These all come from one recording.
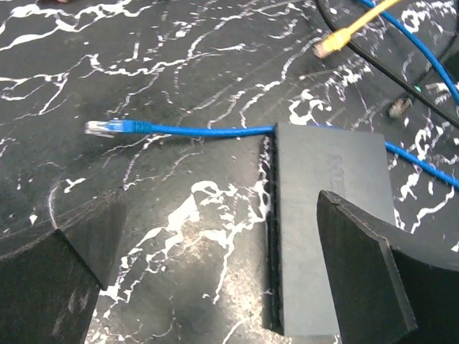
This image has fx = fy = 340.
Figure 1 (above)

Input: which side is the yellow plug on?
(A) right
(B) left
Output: (A)
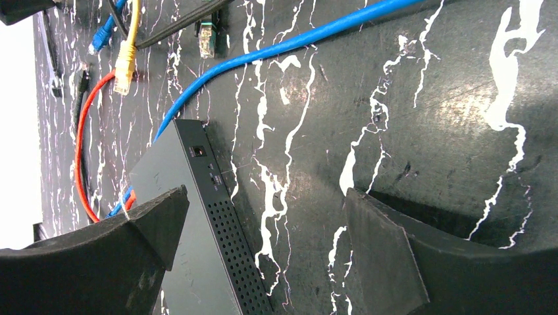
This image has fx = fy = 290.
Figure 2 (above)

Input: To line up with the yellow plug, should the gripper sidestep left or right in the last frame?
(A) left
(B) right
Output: (A)
